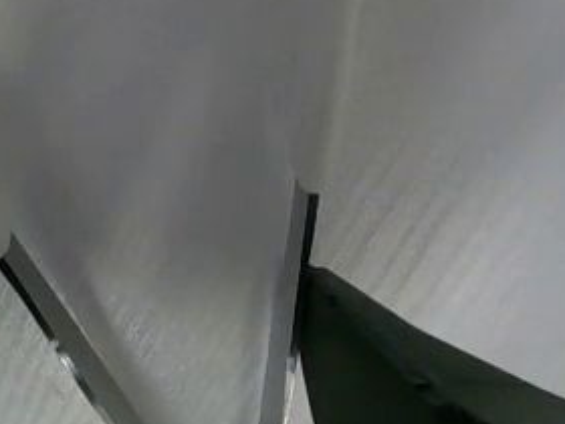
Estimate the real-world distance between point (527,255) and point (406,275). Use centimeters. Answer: 2.3
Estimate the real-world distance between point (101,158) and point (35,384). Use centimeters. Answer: 4.9
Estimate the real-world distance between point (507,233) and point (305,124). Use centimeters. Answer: 4.4
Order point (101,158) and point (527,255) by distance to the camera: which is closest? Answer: point (101,158)
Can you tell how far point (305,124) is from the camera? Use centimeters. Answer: 13.9
